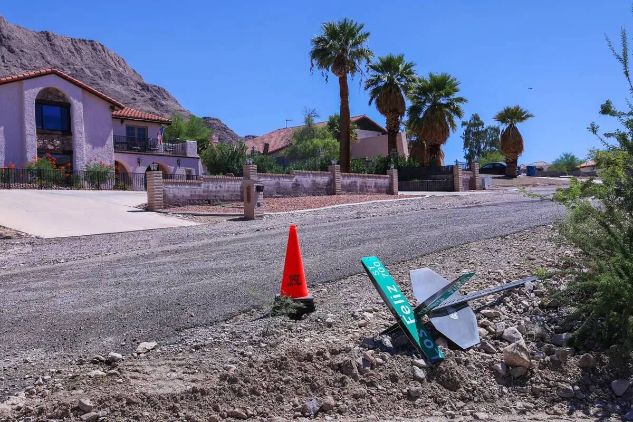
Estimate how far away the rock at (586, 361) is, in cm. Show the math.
Edge pixels: (577, 361), (596, 361)
Real size: about 17.4 cm
Apparent size = 596 - 577 = 19 px
Focal length: about 540 px
Depth = focal length * real size / apparent size = 540 * 17.4 / 19 = 494.5 cm
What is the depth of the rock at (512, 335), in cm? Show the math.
Edge pixels: (501, 336), (522, 336)
Real size: about 20.9 cm
Apparent size = 522 - 501 = 21 px
Depth = focal length * real size / apparent size = 540 * 20.9 / 21 = 537.4 cm
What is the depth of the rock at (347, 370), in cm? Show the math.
Edge pixels: (352, 359), (352, 378)
Real size: about 16.4 cm
Apparent size = 378 - 359 = 19 px
Depth = focal length * real size / apparent size = 540 * 16.4 / 19 = 466.1 cm
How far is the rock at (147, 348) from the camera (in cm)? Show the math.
Edge pixels: (135, 351), (156, 343)
Real size: about 22.0 cm
Apparent size = sqrt((156 - 135)^2 + (351 - 343)^2) = 22 px
Depth = focal length * real size / apparent size = 540 * 22.0 / 22 = 540.0 cm
